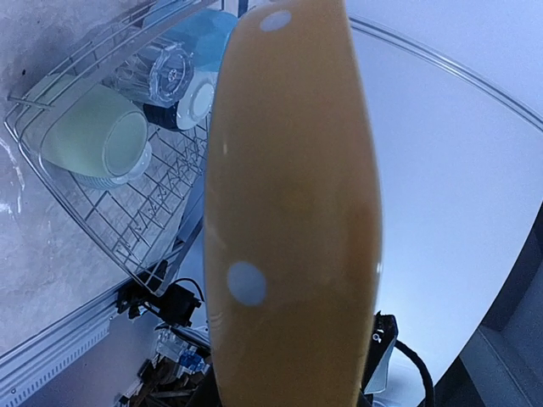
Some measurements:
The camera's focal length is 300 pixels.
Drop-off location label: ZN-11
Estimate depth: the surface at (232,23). 27.7 centimetres.
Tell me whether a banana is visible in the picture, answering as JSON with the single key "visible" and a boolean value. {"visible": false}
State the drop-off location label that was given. ZN-11
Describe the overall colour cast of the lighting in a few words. Cool, bluish lighting
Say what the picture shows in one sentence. A glossy orange-brown object with pale round spots fills the middle of the view, with a wire rack of cups to the left, a large white round surface to the right, and black equipment with cables below.
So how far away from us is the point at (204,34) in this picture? 27.2 centimetres.
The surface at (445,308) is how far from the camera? 72.9 centimetres.
